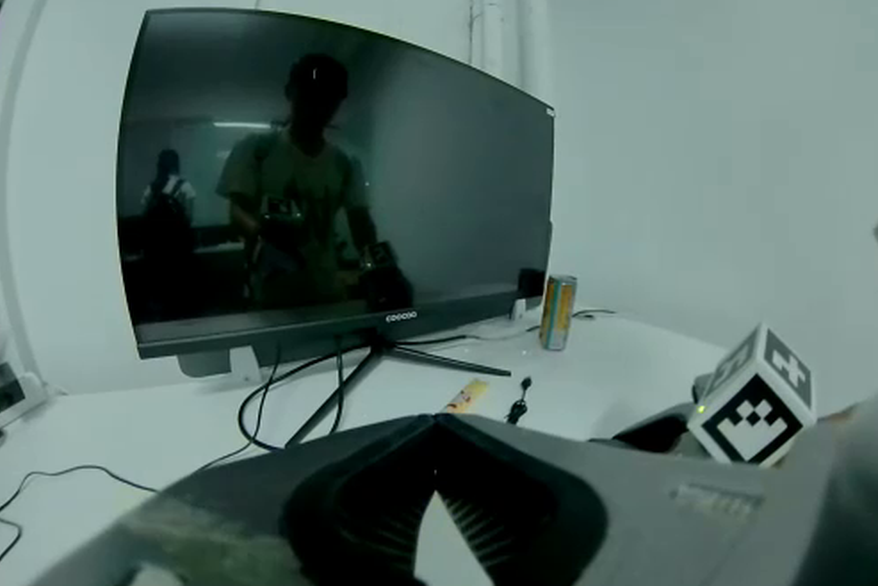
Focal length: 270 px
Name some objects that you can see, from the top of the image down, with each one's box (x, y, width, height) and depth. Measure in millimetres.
black curved monitor: [116, 9, 438, 354]; 249 mm
drink can: [540, 276, 37, 75]; 448 mm

